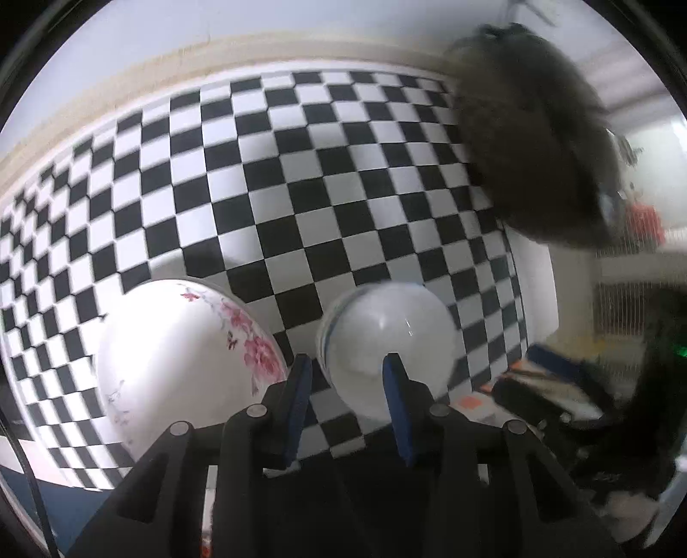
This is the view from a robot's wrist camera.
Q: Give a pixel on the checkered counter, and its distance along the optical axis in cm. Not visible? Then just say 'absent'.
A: [300, 171], 30.3 centimetres
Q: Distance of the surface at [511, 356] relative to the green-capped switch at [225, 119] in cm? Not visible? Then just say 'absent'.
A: absent
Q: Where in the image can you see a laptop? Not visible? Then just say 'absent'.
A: absent
